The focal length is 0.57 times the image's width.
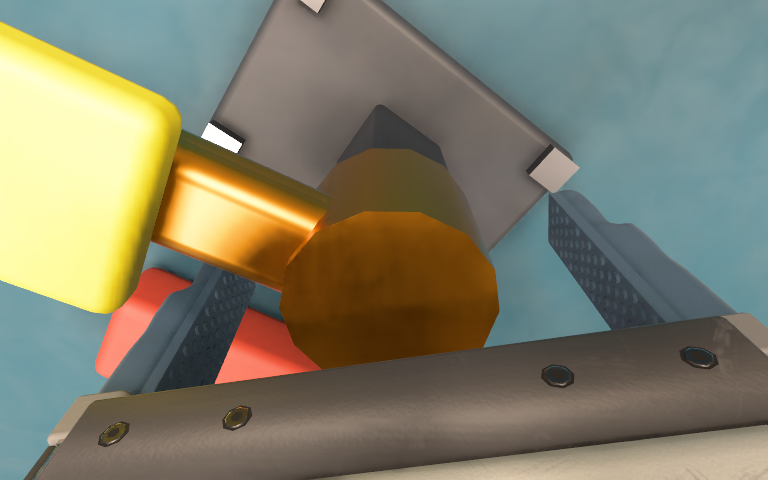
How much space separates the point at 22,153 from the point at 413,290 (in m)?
0.079

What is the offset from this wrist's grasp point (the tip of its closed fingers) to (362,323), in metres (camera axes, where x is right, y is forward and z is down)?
(-0.009, -0.056, 0.019)

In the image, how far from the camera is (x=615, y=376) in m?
0.066

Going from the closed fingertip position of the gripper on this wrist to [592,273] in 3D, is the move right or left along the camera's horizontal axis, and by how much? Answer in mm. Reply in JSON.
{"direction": "right", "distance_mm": 54}

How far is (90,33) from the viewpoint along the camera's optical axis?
0.198 meters

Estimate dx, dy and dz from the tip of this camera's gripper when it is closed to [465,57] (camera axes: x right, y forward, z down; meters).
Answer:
(0.033, 0.038, -0.083)

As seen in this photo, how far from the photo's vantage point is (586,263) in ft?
0.428

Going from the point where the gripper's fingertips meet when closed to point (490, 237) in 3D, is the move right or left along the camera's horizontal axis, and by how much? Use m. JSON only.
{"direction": "right", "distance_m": 0.050}

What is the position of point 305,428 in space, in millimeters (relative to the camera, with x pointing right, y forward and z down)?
(-12, 67, 28)

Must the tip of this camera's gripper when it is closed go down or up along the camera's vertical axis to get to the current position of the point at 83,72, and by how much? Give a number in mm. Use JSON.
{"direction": "up", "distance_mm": 29}

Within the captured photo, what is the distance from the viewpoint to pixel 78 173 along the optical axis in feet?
0.259

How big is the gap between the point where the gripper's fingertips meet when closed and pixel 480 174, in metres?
0.071

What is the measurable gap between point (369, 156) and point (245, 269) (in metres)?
0.046

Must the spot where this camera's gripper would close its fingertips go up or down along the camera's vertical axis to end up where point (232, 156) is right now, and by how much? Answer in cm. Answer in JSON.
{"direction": "up", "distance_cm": 2.0}

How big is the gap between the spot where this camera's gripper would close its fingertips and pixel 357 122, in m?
0.066

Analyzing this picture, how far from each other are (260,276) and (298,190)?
0.074ft

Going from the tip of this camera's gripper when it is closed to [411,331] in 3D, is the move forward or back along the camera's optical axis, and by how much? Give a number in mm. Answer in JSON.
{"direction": "back", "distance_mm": 55}

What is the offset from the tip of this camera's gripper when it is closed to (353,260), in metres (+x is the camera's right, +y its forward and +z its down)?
(-0.011, -0.065, 0.004)

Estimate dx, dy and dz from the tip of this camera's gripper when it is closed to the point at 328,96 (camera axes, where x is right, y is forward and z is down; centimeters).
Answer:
(-2.8, 3.1, -6.3)

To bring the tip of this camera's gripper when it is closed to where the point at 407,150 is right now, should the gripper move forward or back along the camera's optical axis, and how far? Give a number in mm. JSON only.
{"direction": "back", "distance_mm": 33}
